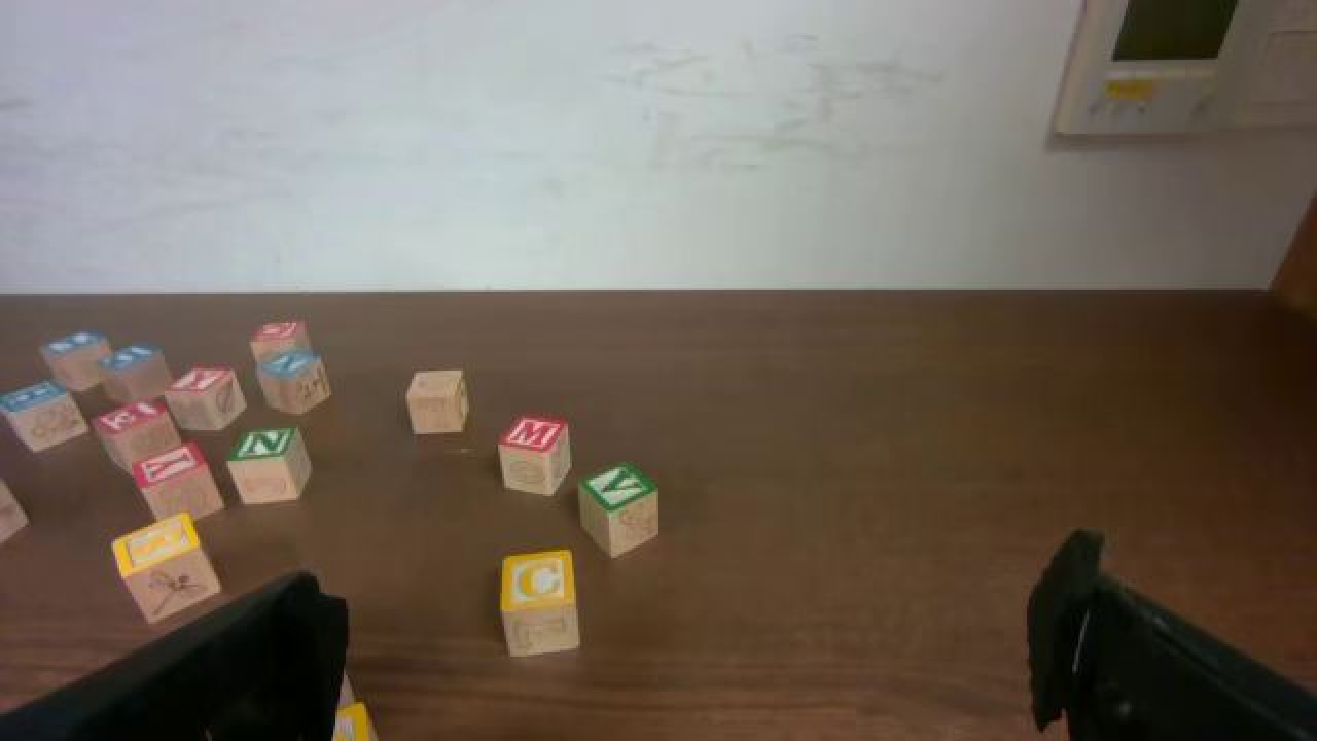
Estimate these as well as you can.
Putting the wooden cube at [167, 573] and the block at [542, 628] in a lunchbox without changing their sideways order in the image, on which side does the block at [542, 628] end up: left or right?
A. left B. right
B. right
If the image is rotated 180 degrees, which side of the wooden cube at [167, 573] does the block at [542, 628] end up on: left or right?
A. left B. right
A. left
